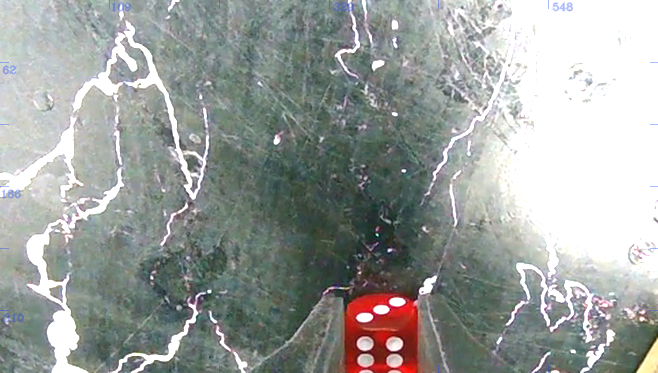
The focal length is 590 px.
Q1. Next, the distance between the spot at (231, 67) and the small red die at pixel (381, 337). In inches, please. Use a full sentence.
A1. The spot at (231, 67) and the small red die at pixel (381, 337) sit about 2.9in from each other.

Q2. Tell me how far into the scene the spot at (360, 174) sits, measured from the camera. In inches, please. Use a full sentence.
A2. From the viewpoint of this photo, the spot at (360, 174) is 5.5in away.

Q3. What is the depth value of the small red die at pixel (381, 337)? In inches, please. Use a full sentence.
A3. The small red die at pixel (381, 337) has a depth from the camera of 5.7in.

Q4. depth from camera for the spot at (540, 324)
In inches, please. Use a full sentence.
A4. The camera sees the spot at (540, 324) at a depth of 5.7in.

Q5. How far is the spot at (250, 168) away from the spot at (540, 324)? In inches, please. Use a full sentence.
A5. A straight line from the spot at (250, 168) to the spot at (540, 324) would be 3.3in long.

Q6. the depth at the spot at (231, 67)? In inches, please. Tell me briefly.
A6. The scene depth at the spot at (231, 67) is 5.4in.

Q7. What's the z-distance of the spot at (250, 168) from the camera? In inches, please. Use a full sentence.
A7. In camera coordinates, the spot at (250, 168) has a depth of 5.7in.

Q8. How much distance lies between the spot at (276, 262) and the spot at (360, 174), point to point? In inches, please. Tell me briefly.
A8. Straight-line distance, the spot at (276, 262) to the spot at (360, 174): 1.3in.

